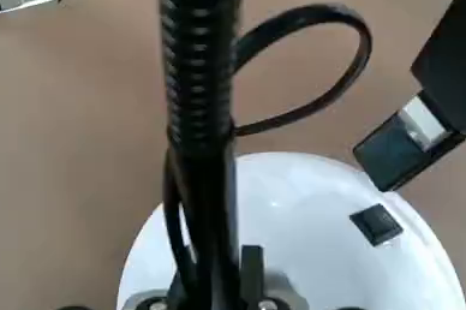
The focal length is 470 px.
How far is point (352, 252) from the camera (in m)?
0.196
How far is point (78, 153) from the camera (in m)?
0.230
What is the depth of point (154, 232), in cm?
19.0
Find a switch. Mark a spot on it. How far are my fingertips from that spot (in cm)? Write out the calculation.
Where the fingertips would meet: at (226, 272), depth ≈ 15.6 cm
Switch: at (377, 226), depth ≈ 20.4 cm
Ahead = object depth - fingertip depth = 20.4 - 15.6 = 4.8 cm
Right of the fingertips ≈ 6.4 cm
Down from the fingertips ≈ -0.4 cm
Distance = √(ahead² + right² + down²) = √(4.8² + 6.4² + (-0.4)²) = 8.0 cm
